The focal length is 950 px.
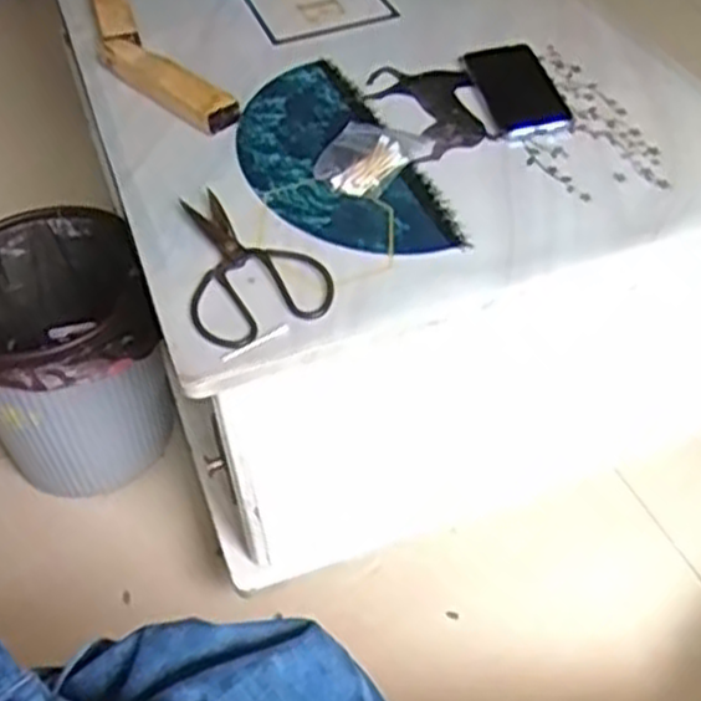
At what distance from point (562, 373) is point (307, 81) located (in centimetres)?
42.3

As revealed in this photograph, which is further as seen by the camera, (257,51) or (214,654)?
(257,51)

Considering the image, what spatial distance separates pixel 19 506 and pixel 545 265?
70.4 centimetres

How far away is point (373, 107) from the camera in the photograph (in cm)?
98.1

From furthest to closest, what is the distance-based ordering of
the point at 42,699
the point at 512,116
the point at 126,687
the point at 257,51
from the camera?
the point at 257,51 → the point at 512,116 → the point at 126,687 → the point at 42,699

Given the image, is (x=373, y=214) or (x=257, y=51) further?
(x=257, y=51)

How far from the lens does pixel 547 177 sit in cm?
87.8

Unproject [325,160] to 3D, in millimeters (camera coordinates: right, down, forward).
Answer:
(-25, -184, 910)

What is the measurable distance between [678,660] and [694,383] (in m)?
0.29

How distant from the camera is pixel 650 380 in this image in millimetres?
986

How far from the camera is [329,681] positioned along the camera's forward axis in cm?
46.9

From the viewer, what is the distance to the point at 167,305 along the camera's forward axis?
77.3cm

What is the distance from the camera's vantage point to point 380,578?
1016 mm

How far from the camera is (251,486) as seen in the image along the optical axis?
87.2 cm

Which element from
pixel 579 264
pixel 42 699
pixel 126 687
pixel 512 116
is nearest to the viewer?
pixel 42 699

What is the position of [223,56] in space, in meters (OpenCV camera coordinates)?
(-0.149, -0.344, 1.092)

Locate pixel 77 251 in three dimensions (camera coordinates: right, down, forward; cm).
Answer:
(-32.4, -11.8, 112.4)

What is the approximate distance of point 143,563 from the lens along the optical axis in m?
1.07

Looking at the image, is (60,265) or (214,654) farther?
(60,265)

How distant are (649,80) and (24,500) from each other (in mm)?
862

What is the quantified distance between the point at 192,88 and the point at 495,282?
418 millimetres

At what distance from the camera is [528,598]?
1017 mm

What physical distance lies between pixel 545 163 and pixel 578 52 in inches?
8.92
